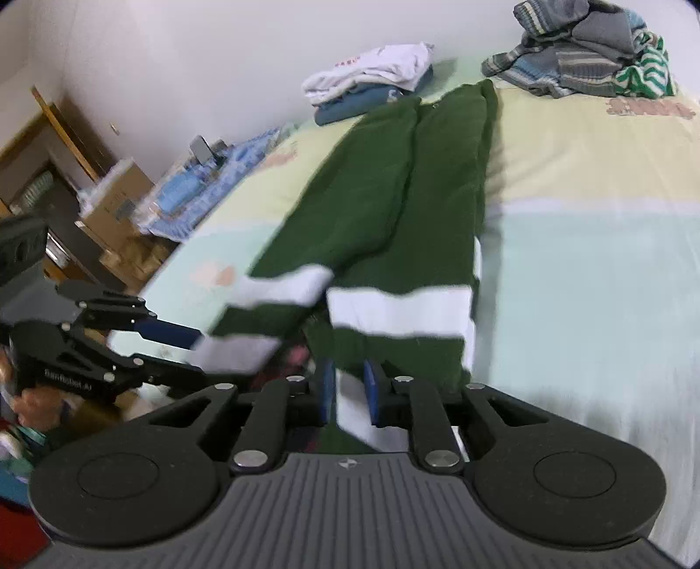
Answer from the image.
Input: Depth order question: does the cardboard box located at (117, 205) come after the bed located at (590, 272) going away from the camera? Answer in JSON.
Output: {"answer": true}
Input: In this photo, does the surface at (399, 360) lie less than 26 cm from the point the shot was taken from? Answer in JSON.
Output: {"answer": true}
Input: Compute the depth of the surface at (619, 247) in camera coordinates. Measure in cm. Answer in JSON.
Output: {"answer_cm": 14.9}
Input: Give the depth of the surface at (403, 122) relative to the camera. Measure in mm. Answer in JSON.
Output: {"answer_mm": 377}
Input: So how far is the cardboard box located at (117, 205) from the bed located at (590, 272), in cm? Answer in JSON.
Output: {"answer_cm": 151.9}
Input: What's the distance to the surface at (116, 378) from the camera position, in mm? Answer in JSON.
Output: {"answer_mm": 146}
